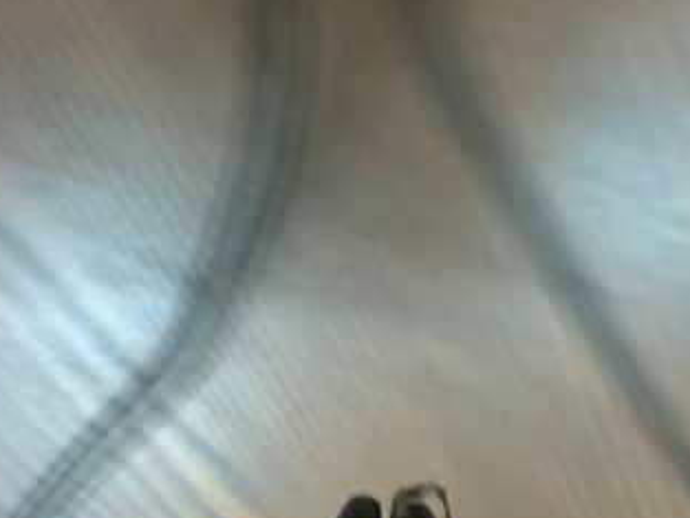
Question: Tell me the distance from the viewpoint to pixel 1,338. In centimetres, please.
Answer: roughly 17.3 centimetres

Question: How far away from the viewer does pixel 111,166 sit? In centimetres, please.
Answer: roughly 15.4 centimetres

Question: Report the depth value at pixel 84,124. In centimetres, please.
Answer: roughly 15.2 centimetres

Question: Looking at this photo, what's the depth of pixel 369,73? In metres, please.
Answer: roughly 0.142 metres

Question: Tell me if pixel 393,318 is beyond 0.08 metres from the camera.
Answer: yes

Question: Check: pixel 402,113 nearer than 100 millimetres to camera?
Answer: no

